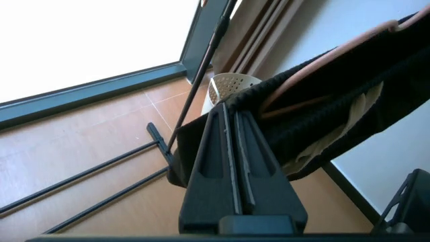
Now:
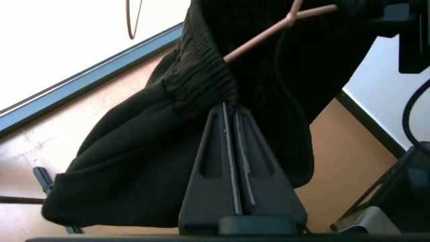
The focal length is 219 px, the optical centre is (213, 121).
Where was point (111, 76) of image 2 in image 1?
[91, 99]
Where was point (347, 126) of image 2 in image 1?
[317, 177]
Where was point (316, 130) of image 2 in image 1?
hidden
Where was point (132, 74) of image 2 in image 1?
[113, 101]
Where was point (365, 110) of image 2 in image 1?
[333, 163]
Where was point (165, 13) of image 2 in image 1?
[157, 51]
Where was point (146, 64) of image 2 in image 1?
[130, 94]
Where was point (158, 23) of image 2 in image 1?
[148, 59]
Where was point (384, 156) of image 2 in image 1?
[351, 210]
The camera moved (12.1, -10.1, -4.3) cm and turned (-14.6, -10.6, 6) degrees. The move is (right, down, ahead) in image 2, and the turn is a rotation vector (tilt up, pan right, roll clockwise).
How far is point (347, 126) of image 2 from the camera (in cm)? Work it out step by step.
Match in image 1: (317, 177)
Lens distortion: small
Without the rotation = (317, 177) rotated by (14.6, 10.6, -6) degrees = (371, 109)
Disparity in x = 371 - 347 = 24 px
Pixels from centre = 371 - 213 = 158 px
Depth = (focal length * move right - pixels from centre * move ahead) / disparity = (219 * 12.1 - 158 * (-4.3)) / 24 = (2649.9 - (-679.4)) / 24 = 3329.3 / 24 = 138.7 cm
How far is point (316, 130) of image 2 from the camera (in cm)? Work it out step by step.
Match in image 1: hidden, so can't triangulate
Depth by eye ≈ 133.9 cm
